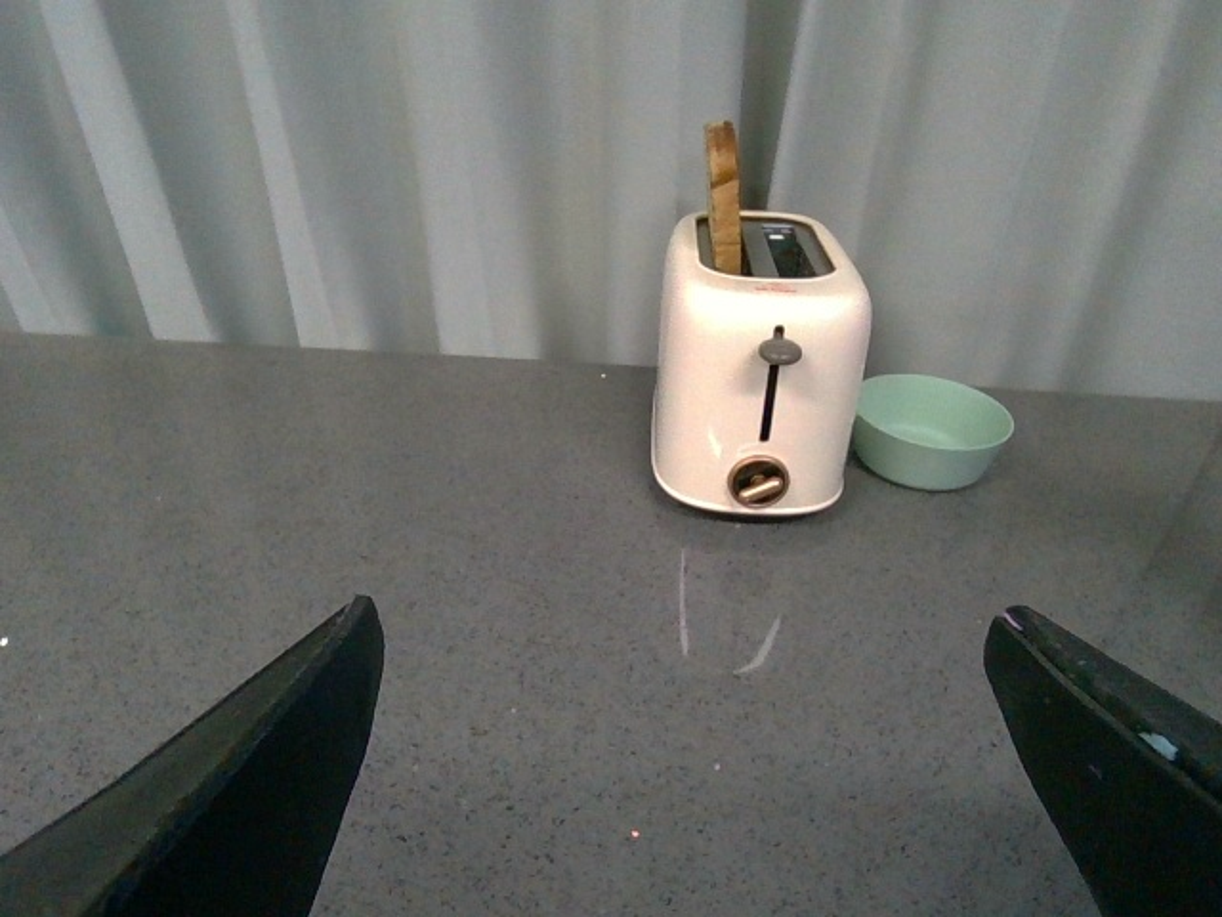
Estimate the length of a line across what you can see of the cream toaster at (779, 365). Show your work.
Real size ≈ 12.6 cm
Edges: (659, 355), (861, 372)
Size in pixels = √((861 − 659)² + (372 − 355)²) = 203 px
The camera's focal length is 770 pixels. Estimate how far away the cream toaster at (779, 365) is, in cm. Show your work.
Depth = focal length × real size ÷ size in pixels = 770 × 12.6 ÷ 203 = 47.8 cm
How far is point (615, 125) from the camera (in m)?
0.626
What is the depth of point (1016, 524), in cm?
53.9
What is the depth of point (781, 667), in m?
0.417
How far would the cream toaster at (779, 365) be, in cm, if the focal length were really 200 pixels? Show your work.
Depth = focal length × real size ÷ size in pixels = 200 × 12.6 ÷ 203 = 12.4 cm
